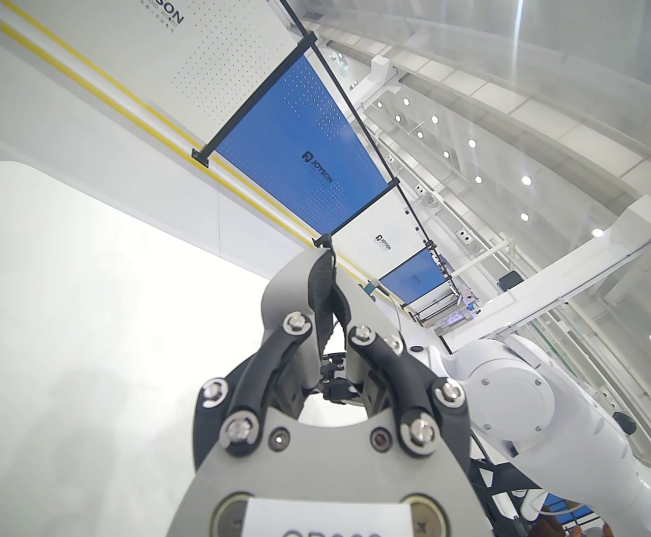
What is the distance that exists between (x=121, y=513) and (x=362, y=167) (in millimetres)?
2447

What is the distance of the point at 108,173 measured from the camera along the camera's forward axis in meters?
1.040

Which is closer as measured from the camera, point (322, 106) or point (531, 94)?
point (322, 106)

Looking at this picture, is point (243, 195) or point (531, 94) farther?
point (531, 94)

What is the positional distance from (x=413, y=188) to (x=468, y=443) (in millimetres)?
6464

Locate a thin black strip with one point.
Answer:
(325,244)

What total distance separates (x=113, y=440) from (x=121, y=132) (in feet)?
5.534

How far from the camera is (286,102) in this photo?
5.657 feet

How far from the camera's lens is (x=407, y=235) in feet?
10.782

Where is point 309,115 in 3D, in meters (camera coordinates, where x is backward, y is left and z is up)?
(-1.827, 0.166, 1.173)

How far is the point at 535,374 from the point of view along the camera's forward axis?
20.3cm

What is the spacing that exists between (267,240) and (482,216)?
17.675 ft

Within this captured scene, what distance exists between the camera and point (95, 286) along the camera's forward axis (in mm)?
239

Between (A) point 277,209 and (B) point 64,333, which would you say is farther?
(A) point 277,209

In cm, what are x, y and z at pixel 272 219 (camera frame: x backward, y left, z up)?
(-234.1, 56.4, 47.1)

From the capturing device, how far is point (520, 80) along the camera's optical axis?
380.7 cm

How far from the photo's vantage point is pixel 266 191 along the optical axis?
2246 millimetres

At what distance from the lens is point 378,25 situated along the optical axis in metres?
4.863
